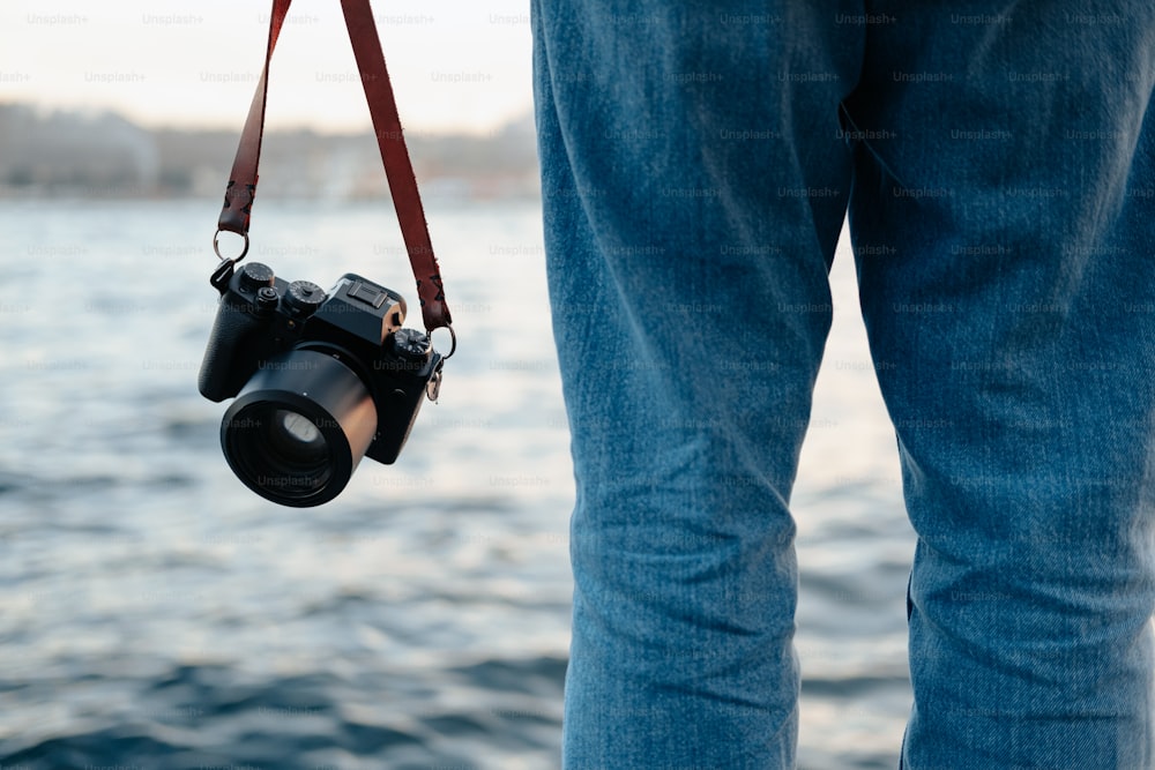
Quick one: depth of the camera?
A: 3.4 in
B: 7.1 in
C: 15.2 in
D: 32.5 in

D: 32.5 in

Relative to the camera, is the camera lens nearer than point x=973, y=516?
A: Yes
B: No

B: No

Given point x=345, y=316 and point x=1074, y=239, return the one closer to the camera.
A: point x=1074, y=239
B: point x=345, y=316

A: point x=1074, y=239

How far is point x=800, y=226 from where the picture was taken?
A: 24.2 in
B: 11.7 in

A: 24.2 in

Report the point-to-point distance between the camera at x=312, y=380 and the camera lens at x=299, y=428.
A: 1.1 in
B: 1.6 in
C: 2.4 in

A: 1.1 in

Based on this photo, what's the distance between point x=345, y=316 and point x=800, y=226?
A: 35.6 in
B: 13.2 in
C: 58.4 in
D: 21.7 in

B: 13.2 in

